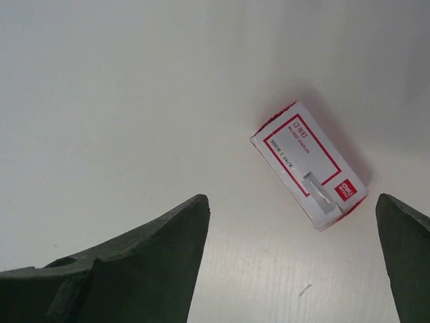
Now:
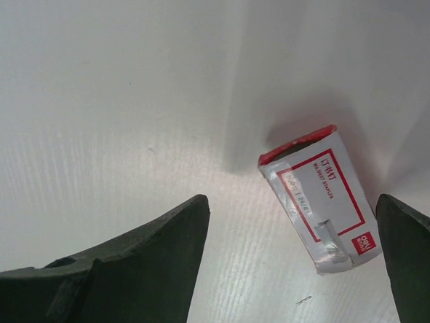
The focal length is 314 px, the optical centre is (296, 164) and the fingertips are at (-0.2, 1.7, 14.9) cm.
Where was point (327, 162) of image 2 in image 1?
[298, 124]
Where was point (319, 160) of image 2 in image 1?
[291, 123]
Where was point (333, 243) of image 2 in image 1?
[320, 193]
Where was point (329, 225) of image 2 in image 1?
[312, 177]
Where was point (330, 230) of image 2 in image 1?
[314, 181]
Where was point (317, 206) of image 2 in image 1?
[298, 162]
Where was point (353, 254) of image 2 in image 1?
[339, 202]
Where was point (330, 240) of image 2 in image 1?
[317, 192]
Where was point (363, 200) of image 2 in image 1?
[335, 152]
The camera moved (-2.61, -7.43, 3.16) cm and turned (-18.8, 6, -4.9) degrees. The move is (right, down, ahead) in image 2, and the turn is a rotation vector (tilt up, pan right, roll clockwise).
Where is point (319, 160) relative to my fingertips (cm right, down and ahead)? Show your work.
In image 1: (291, 123)
Lens distortion: small
Corrected for the turn = (291, 123) rotated by (18.8, -6, 4.9) degrees = (264, 7)
Parallax in y = 7 - 160 = -153 px
Pixels from centre = 7 - 164 = -157 px
Depth = (focal length * move down - pixels from centre * move ahead) / parallax = (314 * (-7.43) - (-157) * 3.16) / (-153) = (-2333.02 - (-496.12)) / (-153) = -1836.9 / (-153) = 12.0 cm
Right of the camera = (x - centre x) * depth / focal length = (319 - 296) * 12.0 / 314 = 0.9 cm
Down from the camera = (y - centre y) * depth / focal length = (160 - 164) * 12.0 / 314 = -0.2 cm
Offset = (right, down, depth) - fingertips = (0.9, -0.2, 12.0) - (-0.2, 1.7, 14.9) = (1.1, -1.9, -2.9) cm
Is that point where the fingertips would close? no
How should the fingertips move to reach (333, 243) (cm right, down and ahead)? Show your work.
In image 1: (320, 193)
Lens distortion: small
Corrected for the turn = (320, 193) rotated by (18.8, -6, 4.9) degrees = (289, 89)
Parallax in y = 89 - 243 = -154 px
Pixels from centre = 89 - 164 = -75 px
Depth = (focal length * move down - pixels from centre * move ahead) / parallax = (314 * (-7.43) - (-75) * 3.16) / (-154) = (-2333.02 - (-237)) / (-154) = -2096.02 / (-154) = 13.6 cm
Right of the camera = (x - centre x) * depth / focal length = (333 - 296) * 13.6 / 314 = 1.6 cm
Down from the camera = (y - centre y) * depth / focal length = (243 - 164) * 13.6 / 314 = 3.4 cm
Offset = (right, down, depth) - fingertips = (1.6, 3.4, 13.6) - (-0.2, 1.7, 14.9) = (1.8, 1.7, -1.3) cm
Is that point where the fingertips would close? yes
